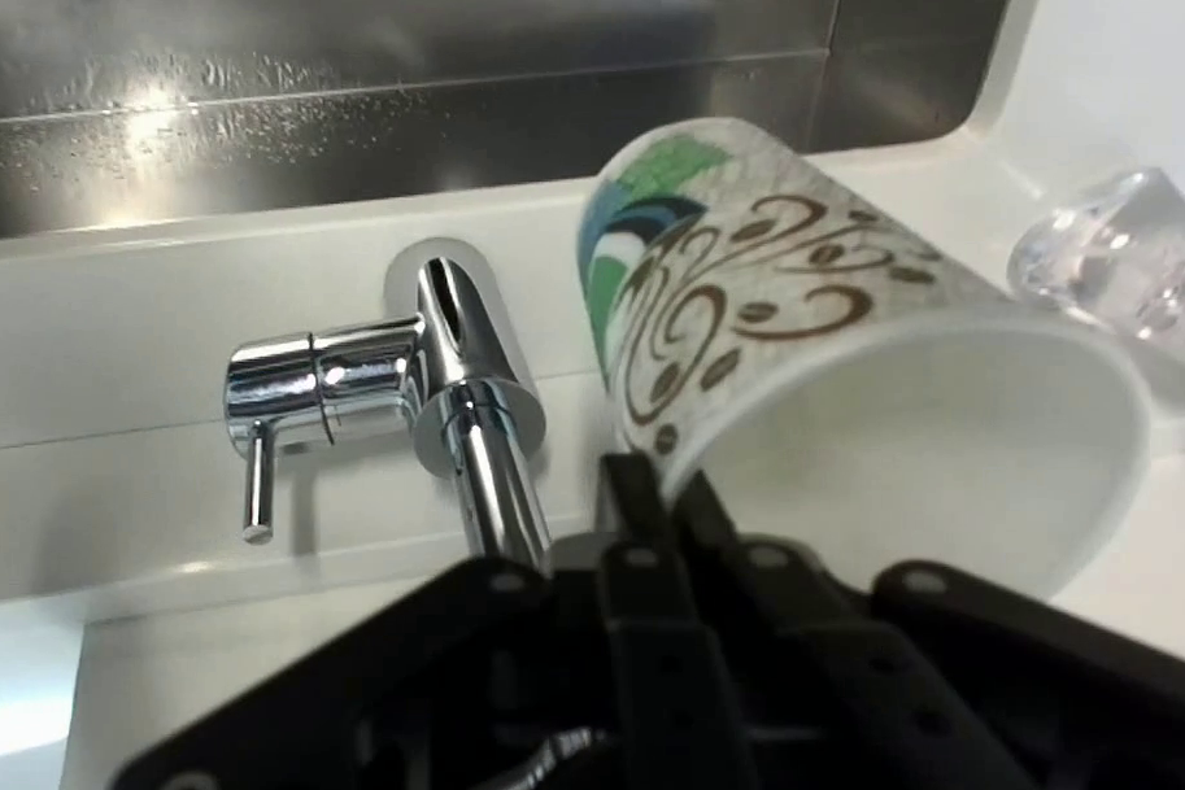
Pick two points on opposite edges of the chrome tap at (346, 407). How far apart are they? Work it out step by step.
Physical span ≈ 12.3 cm
Edge pixels: (226, 410), (538, 403)
Apparent span = √((538 − 226)² + (410 − 403)²) = 312 px
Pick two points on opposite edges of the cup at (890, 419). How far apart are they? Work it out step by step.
Physical span ≈ 12.3 cm
Edge pixels: (581, 234), (1100, 545)
Apparent span = √((1100 − 581)² + (545 − 234)²) = 605 px
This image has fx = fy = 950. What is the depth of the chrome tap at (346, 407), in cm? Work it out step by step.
Distance from the camera = focal length × physical span / apparent span = 950 × 12.3 / 312 = 37.5 cm
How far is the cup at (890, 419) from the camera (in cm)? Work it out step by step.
Distance from the camera = focal length × physical span / apparent span = 950 × 12.3 / 605 = 19.3 cm
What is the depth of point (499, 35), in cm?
57.4
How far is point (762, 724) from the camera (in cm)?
10.8
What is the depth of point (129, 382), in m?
0.451
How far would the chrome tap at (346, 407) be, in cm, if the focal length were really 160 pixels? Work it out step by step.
Distance from the camera = focal length × physical span / apparent span = 160 × 12.3 / 312 = 6.3 cm
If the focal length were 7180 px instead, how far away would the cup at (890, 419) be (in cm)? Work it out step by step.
Distance from the camera = focal length × physical span / apparent span = 7180 × 12.3 / 605 = 146.0 cm
